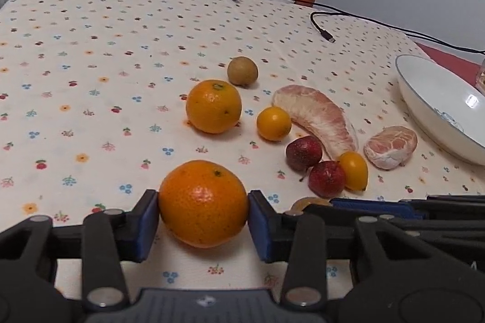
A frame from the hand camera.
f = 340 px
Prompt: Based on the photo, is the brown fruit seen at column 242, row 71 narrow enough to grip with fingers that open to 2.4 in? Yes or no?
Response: yes

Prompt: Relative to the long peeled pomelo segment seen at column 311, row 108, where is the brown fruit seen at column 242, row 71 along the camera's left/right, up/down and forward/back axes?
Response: 2.1 in to the left, 1.3 in up, 0.9 in forward

